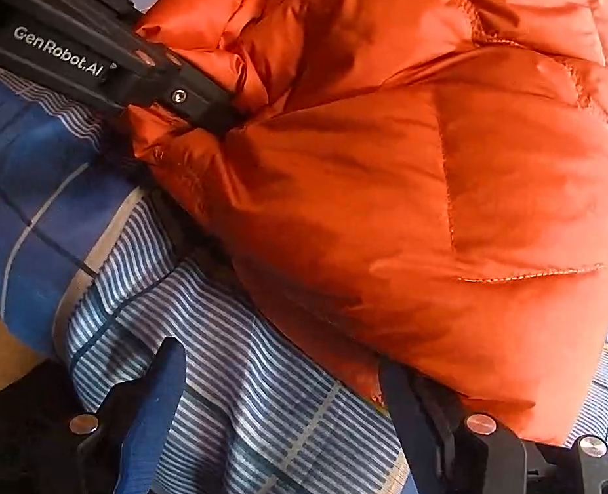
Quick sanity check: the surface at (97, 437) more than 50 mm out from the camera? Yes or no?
yes

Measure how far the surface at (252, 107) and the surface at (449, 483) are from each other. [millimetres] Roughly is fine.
137 mm

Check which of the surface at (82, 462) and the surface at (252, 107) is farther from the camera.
the surface at (252, 107)

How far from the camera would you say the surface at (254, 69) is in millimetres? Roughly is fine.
145 mm

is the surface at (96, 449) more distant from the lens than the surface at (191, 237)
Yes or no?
no

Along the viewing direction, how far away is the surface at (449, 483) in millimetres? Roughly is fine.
69 mm

